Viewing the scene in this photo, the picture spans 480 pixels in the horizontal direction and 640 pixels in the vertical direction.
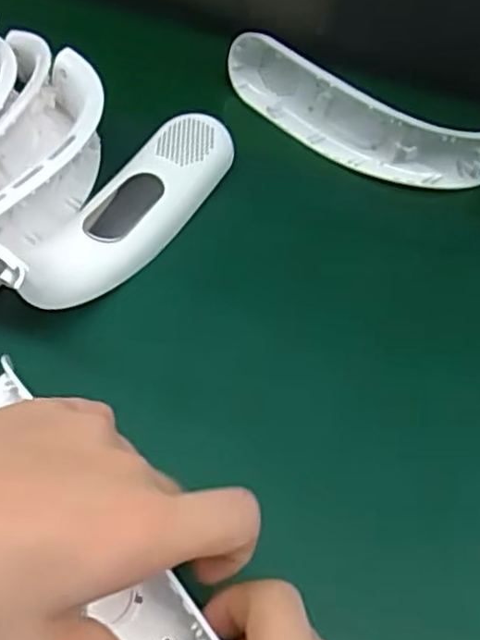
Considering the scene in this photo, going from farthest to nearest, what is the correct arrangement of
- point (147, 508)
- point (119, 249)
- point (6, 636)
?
point (119, 249)
point (147, 508)
point (6, 636)

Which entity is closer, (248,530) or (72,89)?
(248,530)

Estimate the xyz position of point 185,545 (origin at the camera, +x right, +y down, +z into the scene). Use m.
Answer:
(-0.017, 0.071, 0.231)

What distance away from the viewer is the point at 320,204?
17.55 inches

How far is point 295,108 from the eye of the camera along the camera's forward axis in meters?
0.51

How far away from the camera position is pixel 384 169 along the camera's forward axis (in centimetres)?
47.0

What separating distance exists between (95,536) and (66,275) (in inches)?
6.89

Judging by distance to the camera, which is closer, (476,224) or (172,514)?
(172,514)

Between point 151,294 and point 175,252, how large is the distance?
31 mm

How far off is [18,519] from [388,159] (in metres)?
0.35

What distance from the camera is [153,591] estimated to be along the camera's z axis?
0.27 metres

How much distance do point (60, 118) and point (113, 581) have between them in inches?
13.03

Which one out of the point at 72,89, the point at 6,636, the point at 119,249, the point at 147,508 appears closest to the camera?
the point at 6,636

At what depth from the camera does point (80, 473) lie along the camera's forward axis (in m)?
0.23

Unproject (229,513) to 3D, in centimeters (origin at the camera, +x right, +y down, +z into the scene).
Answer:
(-0.3, 6.4, 24.0)

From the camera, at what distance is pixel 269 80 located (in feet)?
1.66

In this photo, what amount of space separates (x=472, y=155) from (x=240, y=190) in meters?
0.16

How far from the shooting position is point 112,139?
452 millimetres

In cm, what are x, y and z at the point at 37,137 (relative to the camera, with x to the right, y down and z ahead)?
(-12.8, -11.5, 43.6)

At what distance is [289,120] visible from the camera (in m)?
0.50

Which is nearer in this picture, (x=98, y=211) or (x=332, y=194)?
(x=98, y=211)

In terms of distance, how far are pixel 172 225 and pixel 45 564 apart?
240 millimetres

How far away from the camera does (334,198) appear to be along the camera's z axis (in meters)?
0.45
